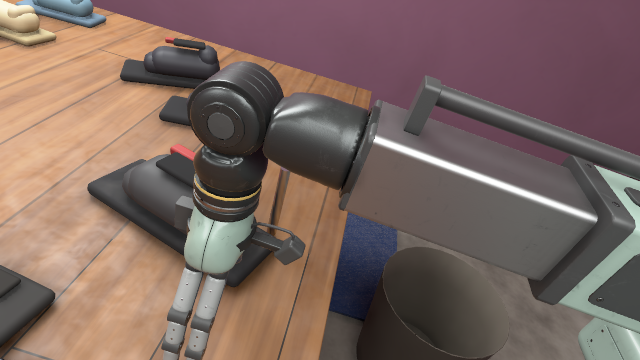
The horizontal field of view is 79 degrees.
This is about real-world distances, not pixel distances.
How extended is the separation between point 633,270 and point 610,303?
0.034m

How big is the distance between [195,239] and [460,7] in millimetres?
1607

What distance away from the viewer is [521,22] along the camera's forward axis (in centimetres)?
157.2

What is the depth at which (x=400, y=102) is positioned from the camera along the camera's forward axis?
1847 millimetres

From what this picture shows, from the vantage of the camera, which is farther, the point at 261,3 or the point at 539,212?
the point at 261,3

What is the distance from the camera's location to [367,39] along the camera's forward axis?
171.7 centimetres

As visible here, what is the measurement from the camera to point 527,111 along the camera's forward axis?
5.780ft

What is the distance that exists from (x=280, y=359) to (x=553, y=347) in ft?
4.919

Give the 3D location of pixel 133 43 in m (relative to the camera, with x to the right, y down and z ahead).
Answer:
(-0.542, -0.397, 1.126)

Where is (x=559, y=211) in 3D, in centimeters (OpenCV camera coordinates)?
(15.9, 2.1, 25.8)

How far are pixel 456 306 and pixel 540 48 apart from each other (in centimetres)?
111.8

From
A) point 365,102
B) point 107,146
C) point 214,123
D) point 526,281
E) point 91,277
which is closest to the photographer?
point 214,123

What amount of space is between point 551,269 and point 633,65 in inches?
70.54

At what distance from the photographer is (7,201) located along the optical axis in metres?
0.571

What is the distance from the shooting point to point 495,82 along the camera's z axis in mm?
1718

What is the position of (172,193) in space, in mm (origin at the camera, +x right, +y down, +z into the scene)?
(-207, 19, 544)

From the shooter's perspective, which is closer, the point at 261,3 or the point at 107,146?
the point at 107,146

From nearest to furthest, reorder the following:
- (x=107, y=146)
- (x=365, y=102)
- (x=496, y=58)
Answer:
1. (x=107, y=146)
2. (x=365, y=102)
3. (x=496, y=58)

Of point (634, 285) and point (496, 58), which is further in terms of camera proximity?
point (496, 58)

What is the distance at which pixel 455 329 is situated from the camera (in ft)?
4.329

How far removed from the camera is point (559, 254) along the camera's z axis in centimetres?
27.6

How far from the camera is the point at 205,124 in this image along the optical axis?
0.281m

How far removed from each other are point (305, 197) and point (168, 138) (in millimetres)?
310
